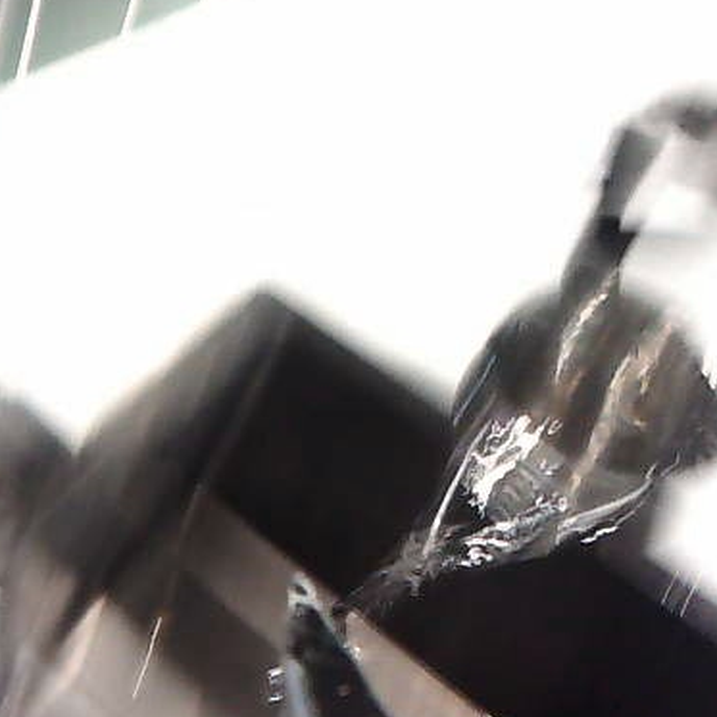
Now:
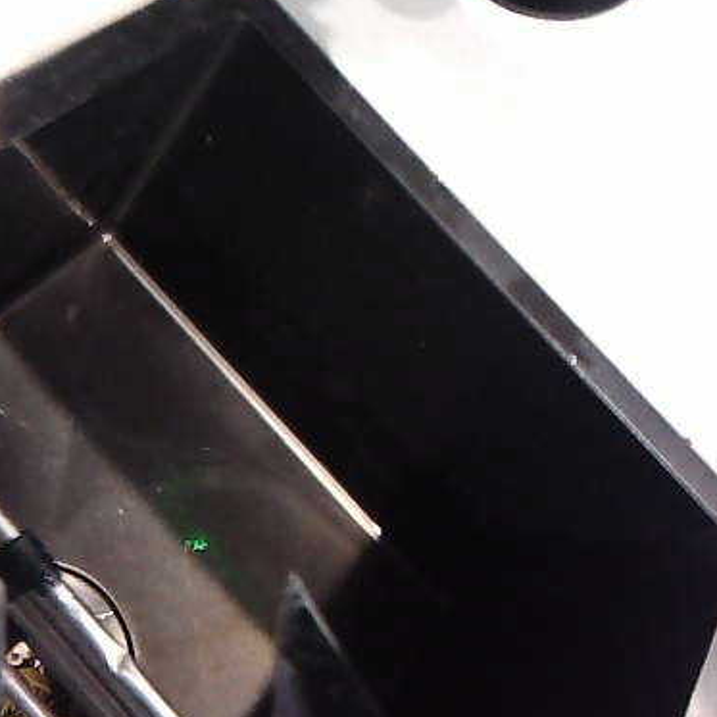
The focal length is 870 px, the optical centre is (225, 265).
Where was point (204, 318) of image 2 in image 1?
[304, 568]
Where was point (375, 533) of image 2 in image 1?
out of view
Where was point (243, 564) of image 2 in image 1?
out of view
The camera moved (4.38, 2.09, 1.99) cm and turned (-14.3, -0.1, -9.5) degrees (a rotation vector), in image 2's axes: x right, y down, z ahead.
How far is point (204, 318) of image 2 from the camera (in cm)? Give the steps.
In image 1: (304, 568)
Lens distortion: small
Without the rotation = (304, 568) rotated by (14.3, 0.1, 9.5) degrees = (270, 349)
Parallax in x = 270 - 204 = 66 px
Pixels from centre = 270 - 225 = 45 px
Depth = (focal length * move right - pixels from centre * move ahead) / parallax = (870 * 4.38 - 45 * 1.99) / 66 = (3810.6 - 89.55) / 66 = 3721.05 / 66 = 56.4 cm
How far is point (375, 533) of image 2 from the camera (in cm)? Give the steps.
In image 1: out of view, so can't triangulate
Depth: about 56.1 cm
